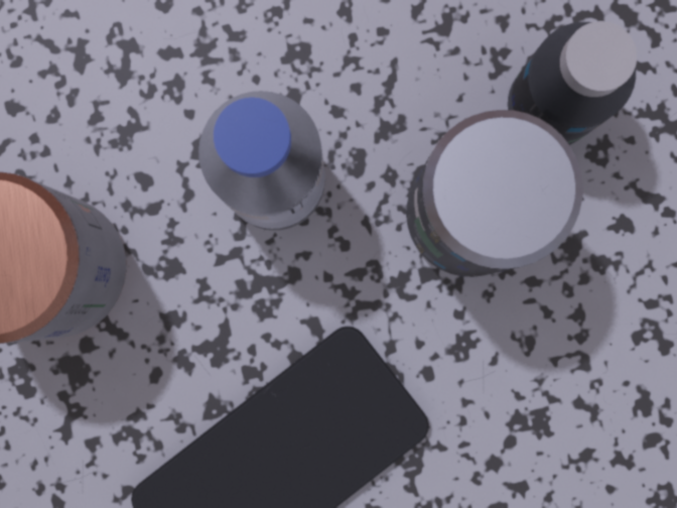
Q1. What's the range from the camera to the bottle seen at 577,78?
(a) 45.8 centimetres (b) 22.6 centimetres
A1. a

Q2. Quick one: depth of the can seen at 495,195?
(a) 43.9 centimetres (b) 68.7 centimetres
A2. a

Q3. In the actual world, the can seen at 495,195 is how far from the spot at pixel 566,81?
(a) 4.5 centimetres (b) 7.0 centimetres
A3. b

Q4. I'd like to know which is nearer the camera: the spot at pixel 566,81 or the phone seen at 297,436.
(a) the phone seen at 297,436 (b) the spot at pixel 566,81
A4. b

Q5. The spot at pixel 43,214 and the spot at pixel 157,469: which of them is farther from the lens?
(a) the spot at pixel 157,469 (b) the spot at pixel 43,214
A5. a

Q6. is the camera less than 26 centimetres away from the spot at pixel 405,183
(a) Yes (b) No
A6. b

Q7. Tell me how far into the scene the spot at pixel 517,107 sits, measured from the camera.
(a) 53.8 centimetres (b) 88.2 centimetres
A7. a

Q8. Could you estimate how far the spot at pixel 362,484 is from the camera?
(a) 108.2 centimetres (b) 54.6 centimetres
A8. b

